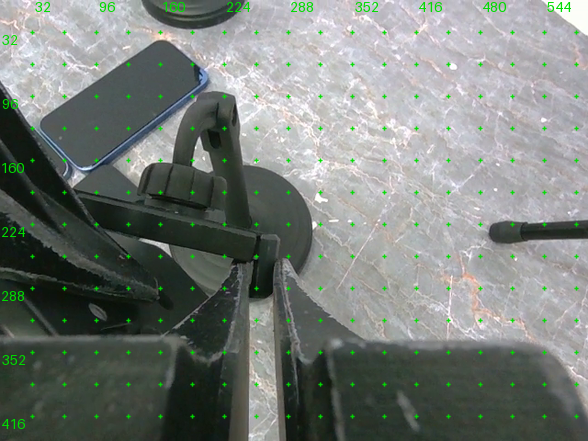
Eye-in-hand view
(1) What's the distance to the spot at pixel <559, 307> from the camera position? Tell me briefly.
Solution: Around 12.7in.
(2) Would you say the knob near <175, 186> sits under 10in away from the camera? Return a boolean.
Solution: true
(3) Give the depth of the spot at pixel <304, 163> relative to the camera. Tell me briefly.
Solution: The camera is 13.8in from the spot at pixel <304, 163>.
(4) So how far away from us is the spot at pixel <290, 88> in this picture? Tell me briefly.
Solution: Somewhere near 14.9in.
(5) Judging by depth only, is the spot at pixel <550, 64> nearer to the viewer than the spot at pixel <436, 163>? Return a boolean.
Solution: false
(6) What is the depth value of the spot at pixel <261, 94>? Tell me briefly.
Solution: That's 14.7in.
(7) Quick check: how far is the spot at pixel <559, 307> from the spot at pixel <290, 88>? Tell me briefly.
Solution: They're about 11.5in apart.
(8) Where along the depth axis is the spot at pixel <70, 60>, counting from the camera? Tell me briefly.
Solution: The camera is 14.5in from the spot at pixel <70, 60>.
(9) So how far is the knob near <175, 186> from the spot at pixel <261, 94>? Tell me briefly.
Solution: roughly 10.1in
